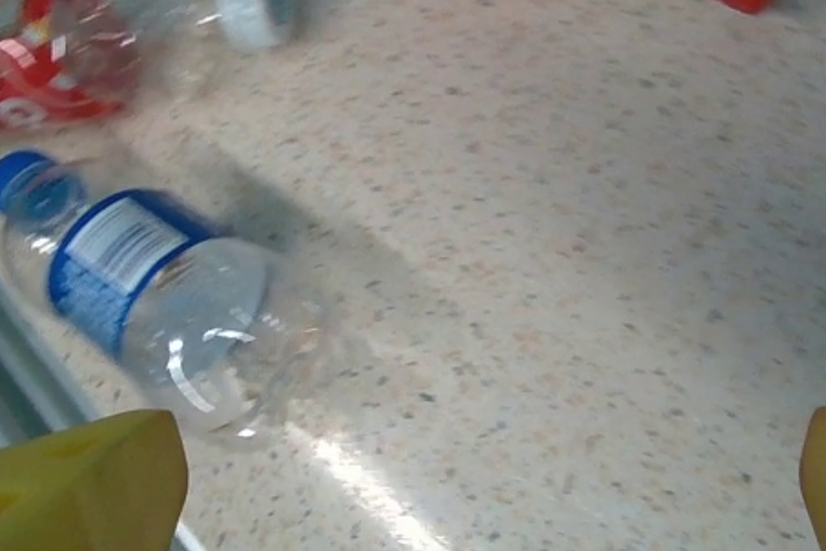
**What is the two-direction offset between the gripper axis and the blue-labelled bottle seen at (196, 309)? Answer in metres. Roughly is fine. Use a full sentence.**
The in-plane displacement from the gripper axis to the blue-labelled bottle seen at (196, 309) amounts to 0.09 m left and 0.06 m down.

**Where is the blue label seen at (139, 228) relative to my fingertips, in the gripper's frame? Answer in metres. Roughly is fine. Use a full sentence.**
Measured from the fingertips in the gripper's own frame, the blue label seen at (139, 228) lies 0.11 m left, 0.05 m down and 0.13 m forward.

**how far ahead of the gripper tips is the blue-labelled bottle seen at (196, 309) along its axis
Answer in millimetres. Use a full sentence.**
The approach-axis offset between the TCP and the blue-labelled bottle seen at (196, 309) is 107 mm.

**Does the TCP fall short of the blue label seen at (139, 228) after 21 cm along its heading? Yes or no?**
no

